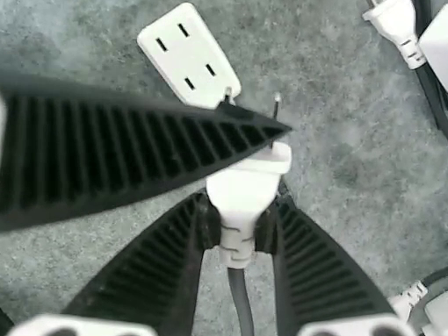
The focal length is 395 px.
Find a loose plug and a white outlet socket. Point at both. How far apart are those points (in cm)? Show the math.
Loose plug: at (395, 11), depth ~ 19.8 cm
White outlet socket: at (188, 56), depth ~ 18.5 cm
Offset across the image ~ 10.4 cm
Depth offset = 19.8 - 18.5 = 1.3 cm
Straight-line distance = sqrt(offset across the image**2 + depth offset**2) = sqrt(10.4**2 + 1.3**2) = 10.5 cm
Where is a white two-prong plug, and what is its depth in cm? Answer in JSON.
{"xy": [238, 197], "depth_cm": 12.2}
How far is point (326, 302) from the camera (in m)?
0.087
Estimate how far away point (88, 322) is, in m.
0.075
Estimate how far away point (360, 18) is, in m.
0.208
